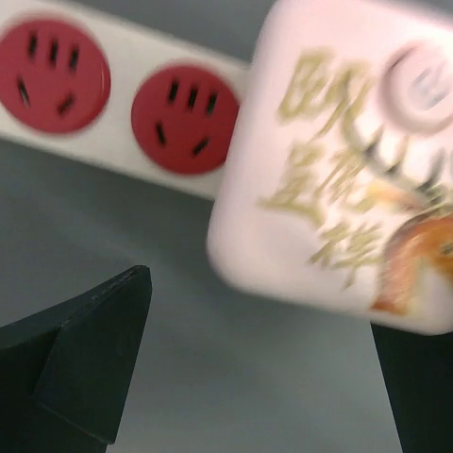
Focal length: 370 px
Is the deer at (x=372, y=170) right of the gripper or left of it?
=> Should be right.
